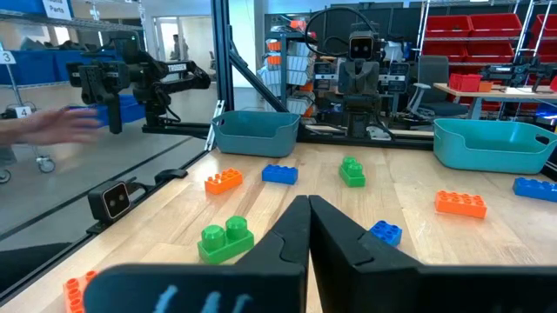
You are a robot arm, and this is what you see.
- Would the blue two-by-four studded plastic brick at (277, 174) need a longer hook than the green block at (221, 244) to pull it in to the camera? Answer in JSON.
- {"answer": "yes"}
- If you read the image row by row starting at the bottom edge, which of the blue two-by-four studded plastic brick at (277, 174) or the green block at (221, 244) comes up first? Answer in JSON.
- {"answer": "the green block"}
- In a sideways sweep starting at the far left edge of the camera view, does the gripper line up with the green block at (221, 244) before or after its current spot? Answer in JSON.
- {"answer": "before"}
